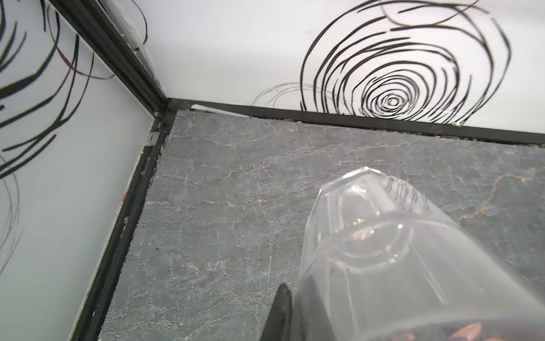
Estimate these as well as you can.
**Question:** Work out how far the surface at column 74, row 106 is from the surface at column 532, row 65.
**Answer:** 0.631m.

**Question:** Is the surface at column 129, row 77 at less than 0.23m from the camera?
**Answer:** No.

**Question:** What's the camera's distance to the surface at column 43, row 56?
**Answer:** 0.304m.

**Question:** depth of the surface at column 74, row 106
**Answer:** 0.346m.

**Question:** Under 0.26m from the camera, the surface at column 477, row 152?
**Answer:** No.

**Question:** Depth of the surface at column 525, row 40 from the viewer?
**Answer:** 0.270m.

**Question:** What is the depth value of the surface at column 532, row 65?
**Answer:** 0.294m.

